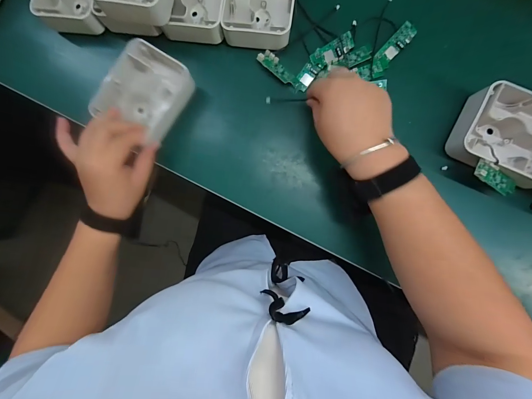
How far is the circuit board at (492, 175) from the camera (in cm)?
33.4
